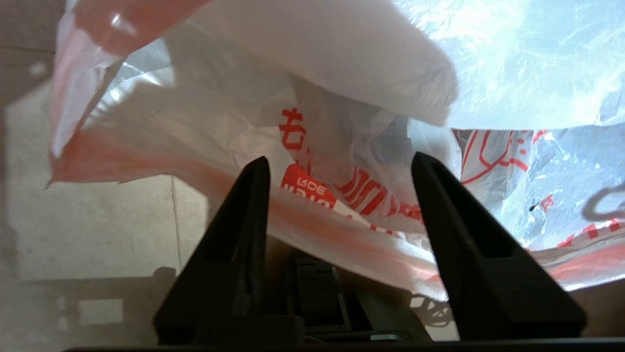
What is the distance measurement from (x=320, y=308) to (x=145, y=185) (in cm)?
29.0

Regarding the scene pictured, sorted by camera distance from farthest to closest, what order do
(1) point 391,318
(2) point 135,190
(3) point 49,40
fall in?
(1) point 391,318, (2) point 135,190, (3) point 49,40

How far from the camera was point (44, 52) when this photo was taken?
0.341 m

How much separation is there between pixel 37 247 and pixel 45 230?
3.6cm

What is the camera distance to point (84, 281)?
0.501m

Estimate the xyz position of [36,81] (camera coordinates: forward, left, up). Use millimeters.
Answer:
(354, 304, 112)

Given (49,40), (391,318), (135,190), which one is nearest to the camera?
(49,40)

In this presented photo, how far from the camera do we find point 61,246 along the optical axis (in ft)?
1.518

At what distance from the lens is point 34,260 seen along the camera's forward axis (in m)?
0.468

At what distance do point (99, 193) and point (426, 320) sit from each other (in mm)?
673

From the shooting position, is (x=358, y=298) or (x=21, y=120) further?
(x=358, y=298)

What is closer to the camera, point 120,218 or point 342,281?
point 120,218

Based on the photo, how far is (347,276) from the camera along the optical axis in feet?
1.870

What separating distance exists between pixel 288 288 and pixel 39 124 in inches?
14.59

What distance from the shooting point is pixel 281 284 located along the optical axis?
499 millimetres

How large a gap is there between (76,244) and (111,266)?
0.194ft

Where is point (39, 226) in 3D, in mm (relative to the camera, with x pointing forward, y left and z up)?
(442, 376, -62)

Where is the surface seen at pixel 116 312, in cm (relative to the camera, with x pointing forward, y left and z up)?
(54.3, 33.1, -22.6)

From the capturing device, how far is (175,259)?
505mm

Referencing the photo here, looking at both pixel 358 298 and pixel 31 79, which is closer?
pixel 31 79

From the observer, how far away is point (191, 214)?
1.536 ft

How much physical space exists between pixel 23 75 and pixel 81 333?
1.462 ft

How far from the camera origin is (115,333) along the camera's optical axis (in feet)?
1.867
